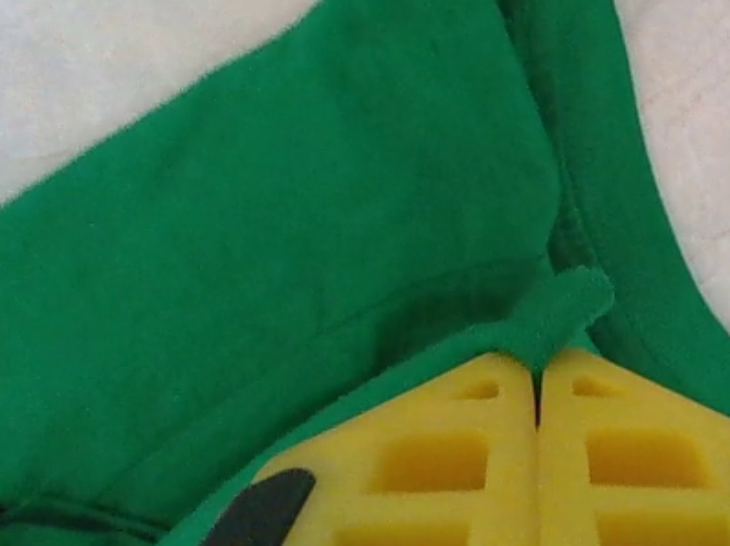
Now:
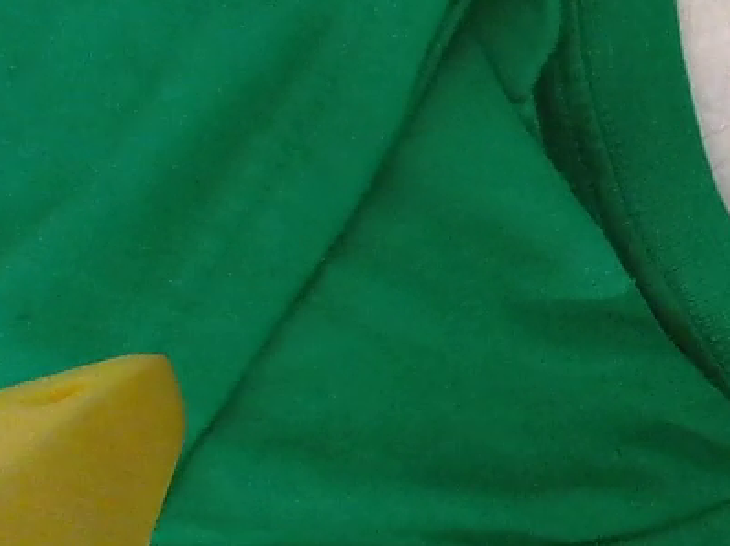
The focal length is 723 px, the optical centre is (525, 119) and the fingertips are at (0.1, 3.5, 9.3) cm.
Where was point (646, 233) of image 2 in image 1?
[651, 345]
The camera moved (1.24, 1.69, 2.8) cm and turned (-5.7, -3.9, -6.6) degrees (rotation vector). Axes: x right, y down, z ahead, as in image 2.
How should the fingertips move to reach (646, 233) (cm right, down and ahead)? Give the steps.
Same point in image 1: (651, 345)
Lens distortion: small
With the camera's turn undone = (651, 345) rotated by (5.7, 3.9, 6.6) degrees = (676, 286)
Parallax in y = 286 - 233 = 53 px
Pixels from centre = 286 - 119 = 167 px
Depth = (focal length × move down - pixels from centre × move ahead) / parallax = (723 × 1.69 - 167 × 2.8) / 53 = (1221.87 - 467.6) / 53 = 754.27 / 53 = 14.2 cm
Right of the camera = (x - centre x) × depth / focal length = (646 - 525) × 14.2 / 723 = 2.4 cm
Down from the camera = (y - centre y) × depth / focal length = (233 - 119) × 14.2 / 723 = 2.2 cm
Offset = (right, down, depth) - fingertips = (2.4, 2.2, 14.2) - (0.1, 3.5, 9.3) = (2.3, -1.3, 4.9) cm
Would the fingertips close on that exact spot? no
